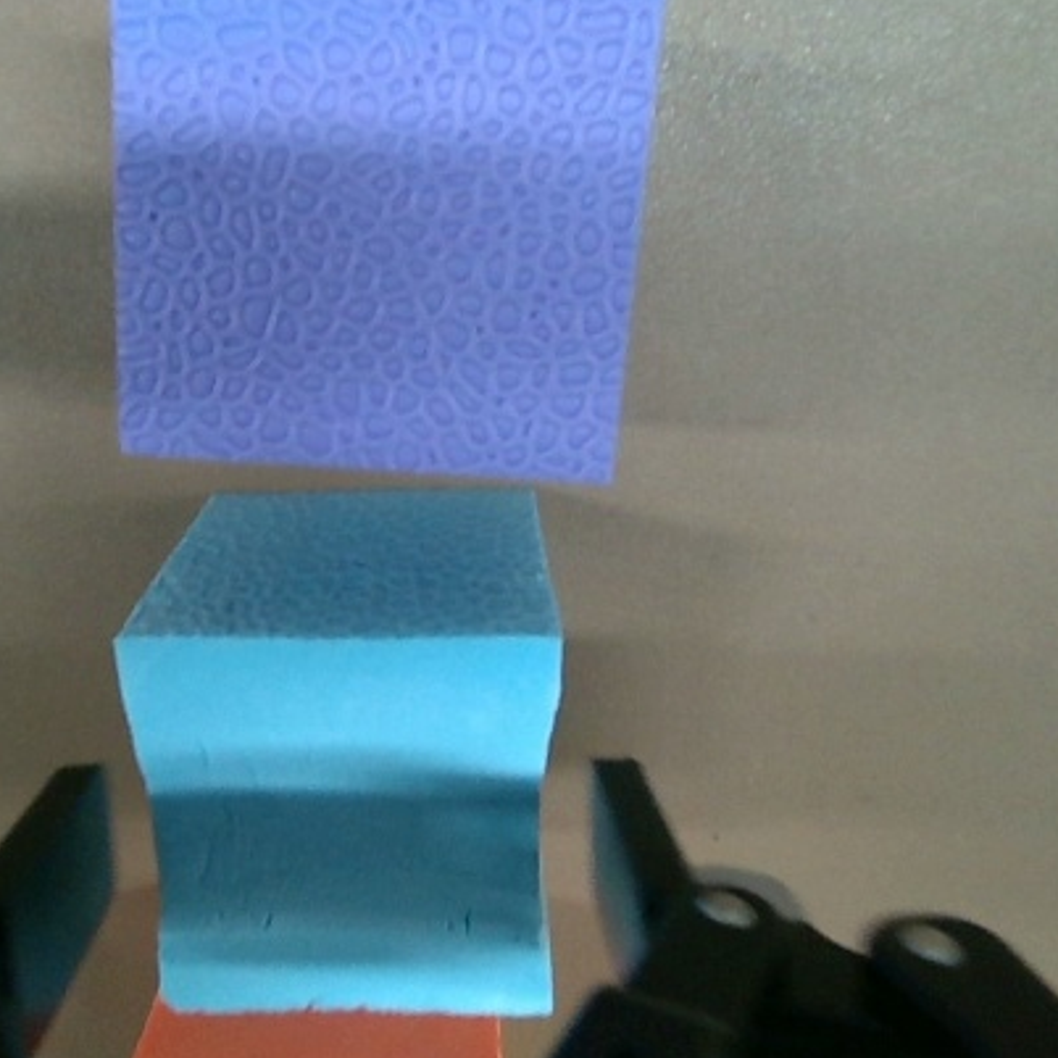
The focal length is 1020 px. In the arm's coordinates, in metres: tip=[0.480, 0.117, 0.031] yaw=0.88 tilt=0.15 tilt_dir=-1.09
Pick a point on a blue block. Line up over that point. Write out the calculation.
Blue block: pixel (340, 659)
Where the gripper would land: (352, 811)
Gap right in the image ≈ 0.004 m
Gap up in the image ≈ 0.042 m
Image right, in the arm's axes = (cos(yaw), sin(yaw)) = (cos(0.88), sin(0.88)) = (0.637, 0.771)
Image up, in the arm's axes = (-sin(yaw), cos(yaw)) = (-0.771, 0.637)
Move = gap right · image right + gap up · image up = 0.004 · (0.637, 0.771) + 0.042 · (-0.771, 0.637) = (-0.030, 0.030) m
New position = tip + move = (0.480, 0.117) + (-0.030, 0.030) = (0.450, 0.147) m
Length of the move = √((-0.030)² + 0.030²) = 0.042 m
Lined up before moving (within 0.02 m)? 0.042 ≥ 0.02, so no
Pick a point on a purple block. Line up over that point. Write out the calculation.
Purple block: pixel (380, 140)
Where the gripper would land: (352, 811)
Gap right in the image ≈ 0.010 m
Gap up in the image ≈ 0.103 m
Image right, in the arm's axes = (cos(yaw), sin(yaw)) = (cos(0.88), sin(0.88)) = (0.637, 0.771)
Image up, in the arm's axes = (-sin(yaw), cos(yaw)) = (-0.771, 0.637)
Move = gap right · image right + gap up · image up = 0.010 · (0.637, 0.771) + 0.103 · (-0.771, 0.637) = (-0.073, 0.073) m
New position = tip + move = (0.480, 0.117) + (-0.073, 0.073) = (0.407, 0.190) m
Length of the move = √((-0.073)² + 0.073²) = 0.103 m
Lined up before moving (within 0.02 m)? 0.103 ≥ 0.02, so no
